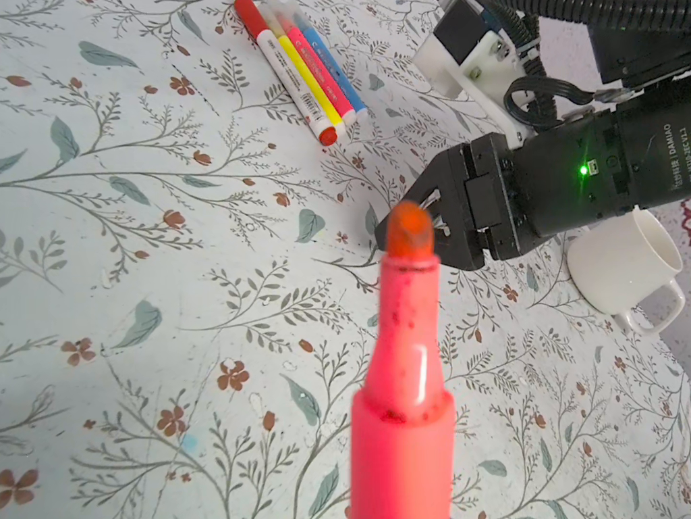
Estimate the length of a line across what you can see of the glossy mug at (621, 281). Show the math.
Physical size ≈ 11.3 cm
Opposite edges: (592, 305), (672, 241)
Size in the image = sqrt((672 - 592)^2 + (305 - 241)^2) = 102 px
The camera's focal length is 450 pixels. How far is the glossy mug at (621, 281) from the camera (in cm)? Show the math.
Distance = focal length * physical size / size in the image = 450 * 11.3 / 102 = 49.9 cm
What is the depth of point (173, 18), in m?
0.345
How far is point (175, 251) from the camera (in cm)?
25.5
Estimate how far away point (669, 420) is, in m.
0.498
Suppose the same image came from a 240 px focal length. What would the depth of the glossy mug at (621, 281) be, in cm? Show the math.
Distance = focal length * physical size / size in the image = 240 * 11.3 / 102 = 26.6 cm
